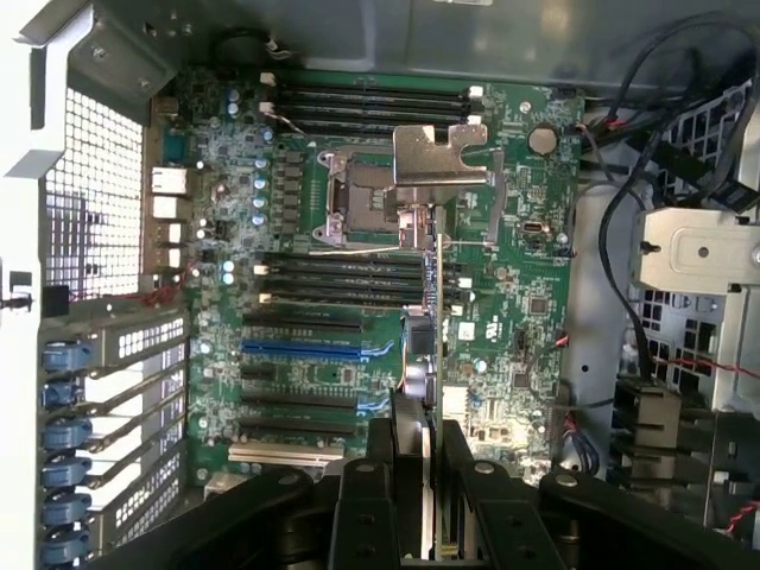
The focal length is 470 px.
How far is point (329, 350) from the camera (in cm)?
34.9
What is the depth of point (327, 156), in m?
0.343
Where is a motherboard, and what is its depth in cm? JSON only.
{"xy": [302, 285], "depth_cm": 34.8}
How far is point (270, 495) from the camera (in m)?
0.094
